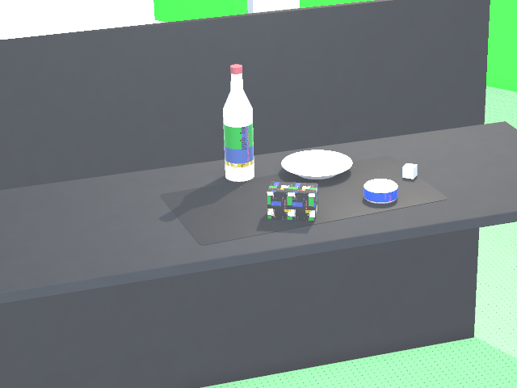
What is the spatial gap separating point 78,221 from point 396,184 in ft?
2.589

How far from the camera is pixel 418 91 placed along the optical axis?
372.5 cm

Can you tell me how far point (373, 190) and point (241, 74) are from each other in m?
0.446

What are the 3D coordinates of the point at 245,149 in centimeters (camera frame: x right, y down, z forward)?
(-3.2, -11.3, 327.5)

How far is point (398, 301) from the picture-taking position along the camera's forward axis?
13.068ft

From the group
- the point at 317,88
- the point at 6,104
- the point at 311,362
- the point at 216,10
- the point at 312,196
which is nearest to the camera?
the point at 312,196

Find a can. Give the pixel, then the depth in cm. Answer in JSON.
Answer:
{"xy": [380, 191], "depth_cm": 313.9}

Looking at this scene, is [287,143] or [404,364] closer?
[287,143]

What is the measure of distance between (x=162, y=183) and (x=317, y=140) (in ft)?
1.908

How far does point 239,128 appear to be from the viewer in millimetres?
3246

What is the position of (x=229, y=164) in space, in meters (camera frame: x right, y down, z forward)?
(-0.074, -0.076, 3.295)

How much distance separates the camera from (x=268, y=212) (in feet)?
10.100

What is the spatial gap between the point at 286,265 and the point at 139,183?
68.2cm

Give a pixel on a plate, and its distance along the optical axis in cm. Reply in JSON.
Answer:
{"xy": [317, 164], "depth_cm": 339.0}

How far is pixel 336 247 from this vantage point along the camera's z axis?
298.0 cm

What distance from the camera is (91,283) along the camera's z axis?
282.6cm

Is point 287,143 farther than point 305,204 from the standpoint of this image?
Yes

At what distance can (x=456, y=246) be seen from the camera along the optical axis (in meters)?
3.970

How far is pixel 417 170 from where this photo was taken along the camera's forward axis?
10.859 feet
